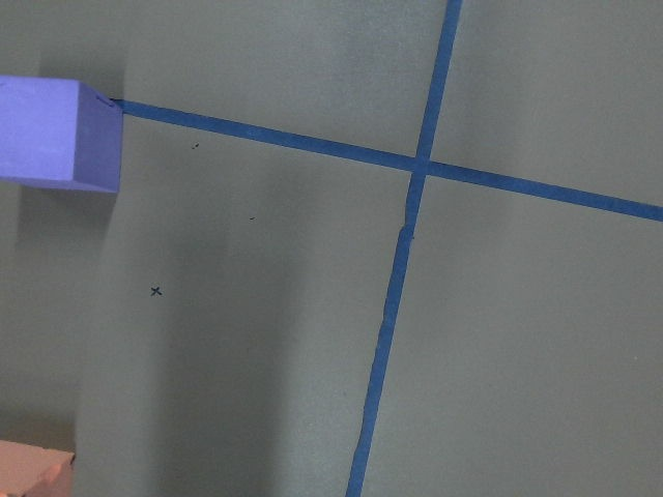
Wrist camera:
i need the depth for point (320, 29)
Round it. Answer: approx. 34 cm
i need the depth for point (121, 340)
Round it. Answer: approx. 34 cm
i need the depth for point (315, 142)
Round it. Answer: approx. 34 cm
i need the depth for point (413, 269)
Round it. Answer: approx. 34 cm
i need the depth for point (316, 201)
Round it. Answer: approx. 34 cm
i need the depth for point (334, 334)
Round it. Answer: approx. 34 cm
